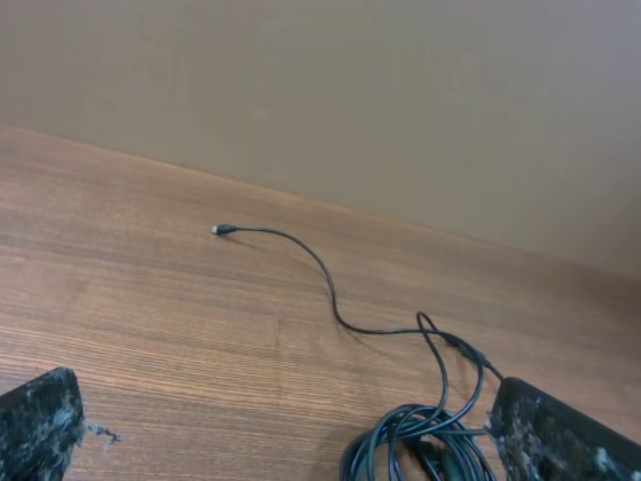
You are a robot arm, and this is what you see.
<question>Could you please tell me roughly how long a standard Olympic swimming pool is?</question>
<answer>50 metres</answer>
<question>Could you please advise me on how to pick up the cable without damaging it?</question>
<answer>Grip it gently around the bundled loops and lift slowly, without tugging on the connector or thin loose end.</answer>
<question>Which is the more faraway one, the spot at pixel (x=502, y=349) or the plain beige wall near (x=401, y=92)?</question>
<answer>plain beige wall near (x=401, y=92)</answer>
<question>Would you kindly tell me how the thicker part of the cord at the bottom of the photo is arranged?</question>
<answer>Coiled in loops</answer>
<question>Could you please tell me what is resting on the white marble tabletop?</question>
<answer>The surface is actually brown with a wood grain rather than white marble, and a dark cable is resting on it.</answer>
